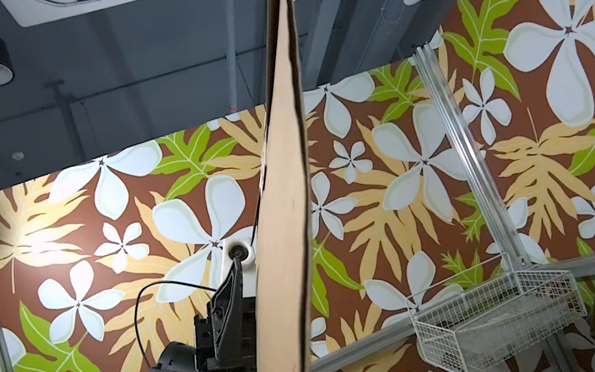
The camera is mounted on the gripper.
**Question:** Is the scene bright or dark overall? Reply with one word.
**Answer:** Bright

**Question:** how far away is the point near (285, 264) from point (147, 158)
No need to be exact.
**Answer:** 78 cm.

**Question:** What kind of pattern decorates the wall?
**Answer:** Large white flowers and leaves on brown

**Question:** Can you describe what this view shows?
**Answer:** The camera looks up at a wall with a colourful printed design and a grey ceiling. A tall, thin tan panel seen nearly edge-on runs up the middle, with black equipment and a cable beside it. On the right, a pale wire basket is attached to a metal frame.

